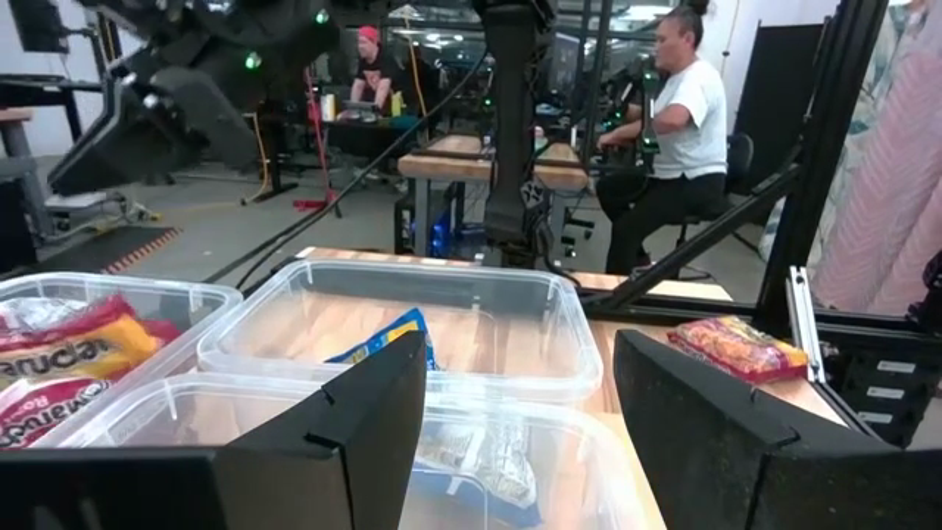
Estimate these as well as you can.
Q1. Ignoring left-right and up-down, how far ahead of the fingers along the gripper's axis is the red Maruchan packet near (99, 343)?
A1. ~151 mm.

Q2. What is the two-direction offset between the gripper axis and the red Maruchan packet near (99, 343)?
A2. Left 235 mm, down 83 mm.

